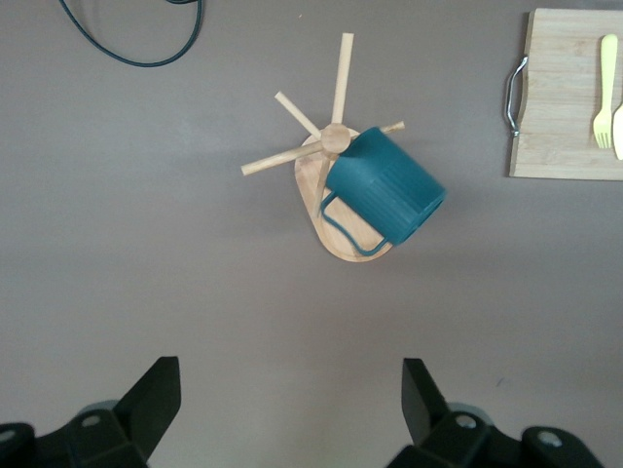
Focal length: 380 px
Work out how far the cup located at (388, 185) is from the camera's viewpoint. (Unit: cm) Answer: 34
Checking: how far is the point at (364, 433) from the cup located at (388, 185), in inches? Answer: 21
